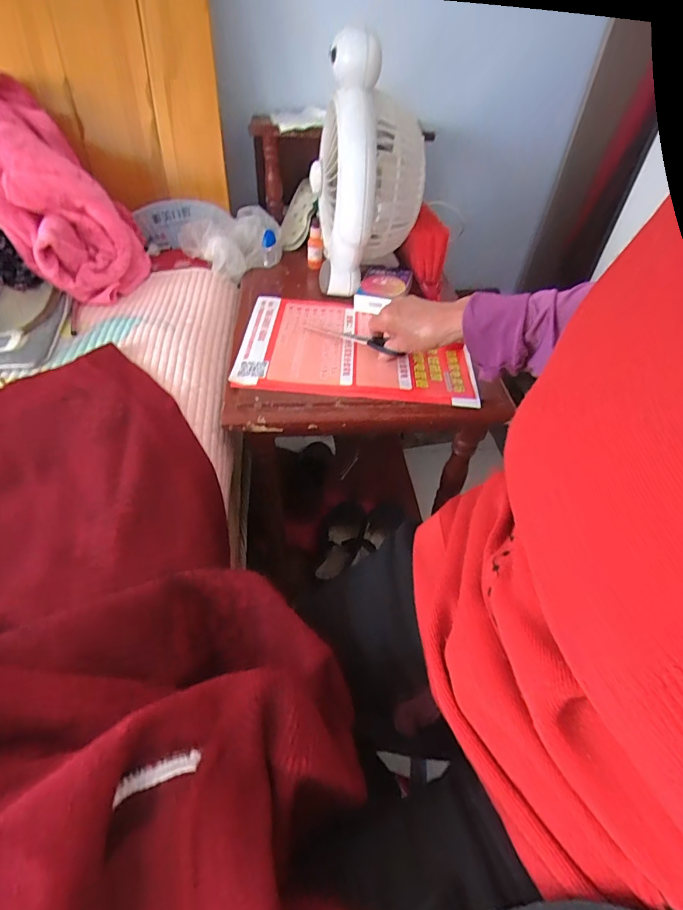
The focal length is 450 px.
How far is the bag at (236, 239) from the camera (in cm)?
73.2
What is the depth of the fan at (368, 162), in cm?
61.1
